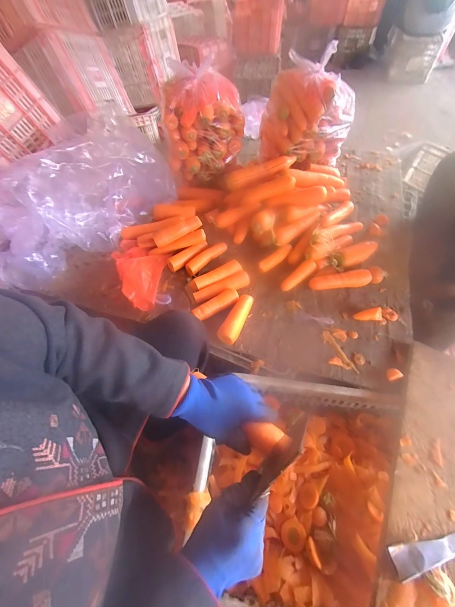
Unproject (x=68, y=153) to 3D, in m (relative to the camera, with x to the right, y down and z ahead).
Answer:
(-0.393, -0.371, 0.638)

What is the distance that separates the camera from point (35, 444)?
0.651 ft

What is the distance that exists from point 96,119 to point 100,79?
1.137ft

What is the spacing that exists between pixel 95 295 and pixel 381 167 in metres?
1.097

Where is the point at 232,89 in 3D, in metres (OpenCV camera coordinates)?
(0.016, -0.645, 0.780)

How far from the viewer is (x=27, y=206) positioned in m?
0.652

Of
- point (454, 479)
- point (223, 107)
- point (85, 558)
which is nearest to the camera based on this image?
point (85, 558)

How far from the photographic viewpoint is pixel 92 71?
1.027 meters

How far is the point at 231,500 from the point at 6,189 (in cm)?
83.9

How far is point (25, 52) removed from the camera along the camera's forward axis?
97.5cm

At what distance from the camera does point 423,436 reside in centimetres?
45.6

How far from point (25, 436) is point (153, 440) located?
575 millimetres

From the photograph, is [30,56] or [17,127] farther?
[30,56]

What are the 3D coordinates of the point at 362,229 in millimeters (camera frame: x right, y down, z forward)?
(412, -226, 789)

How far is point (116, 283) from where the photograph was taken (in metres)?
0.702

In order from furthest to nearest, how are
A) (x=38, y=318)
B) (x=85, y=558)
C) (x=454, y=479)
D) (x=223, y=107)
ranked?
(x=223, y=107) > (x=454, y=479) > (x=38, y=318) > (x=85, y=558)

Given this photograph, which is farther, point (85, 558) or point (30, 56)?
point (30, 56)

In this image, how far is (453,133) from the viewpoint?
4.569 ft

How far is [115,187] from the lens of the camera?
0.761 meters

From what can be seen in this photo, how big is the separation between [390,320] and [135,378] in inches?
22.88

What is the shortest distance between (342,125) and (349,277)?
49.0 cm

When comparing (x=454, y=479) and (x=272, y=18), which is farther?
(x=272, y=18)

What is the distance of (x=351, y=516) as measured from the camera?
0.470 meters
